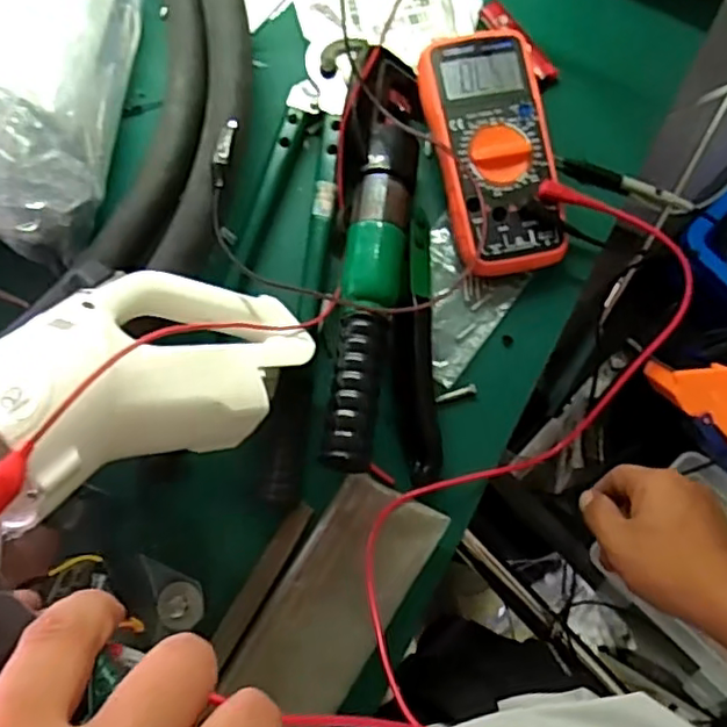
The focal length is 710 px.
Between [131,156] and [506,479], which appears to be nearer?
[131,156]

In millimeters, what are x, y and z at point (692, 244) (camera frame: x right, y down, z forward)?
(278, -100, 598)

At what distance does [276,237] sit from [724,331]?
0.38 m

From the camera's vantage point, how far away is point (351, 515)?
1.560ft

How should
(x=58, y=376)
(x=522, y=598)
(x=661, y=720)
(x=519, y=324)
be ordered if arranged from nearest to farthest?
(x=58, y=376)
(x=661, y=720)
(x=519, y=324)
(x=522, y=598)

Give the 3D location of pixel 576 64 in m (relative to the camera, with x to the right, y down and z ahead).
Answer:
(0.165, -0.232, 0.550)

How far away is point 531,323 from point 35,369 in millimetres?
327

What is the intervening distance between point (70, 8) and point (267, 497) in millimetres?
368

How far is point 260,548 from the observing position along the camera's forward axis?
0.47 meters

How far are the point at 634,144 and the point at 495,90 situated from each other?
0.12 meters

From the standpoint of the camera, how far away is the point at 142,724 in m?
0.19

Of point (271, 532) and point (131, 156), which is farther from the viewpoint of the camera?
point (131, 156)

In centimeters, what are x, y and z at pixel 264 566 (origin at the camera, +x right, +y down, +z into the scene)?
(-6.6, 13.5, 47.1)

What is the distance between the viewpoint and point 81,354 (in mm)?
345

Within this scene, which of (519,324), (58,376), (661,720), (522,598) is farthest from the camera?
(522,598)

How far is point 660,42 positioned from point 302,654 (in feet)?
1.70

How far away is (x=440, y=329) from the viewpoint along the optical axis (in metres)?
0.51

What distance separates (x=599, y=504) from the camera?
18.15 inches

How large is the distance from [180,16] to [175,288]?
0.23m

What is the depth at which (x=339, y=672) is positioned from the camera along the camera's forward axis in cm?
45.2

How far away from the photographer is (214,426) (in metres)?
0.40

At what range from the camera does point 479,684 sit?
45.0cm
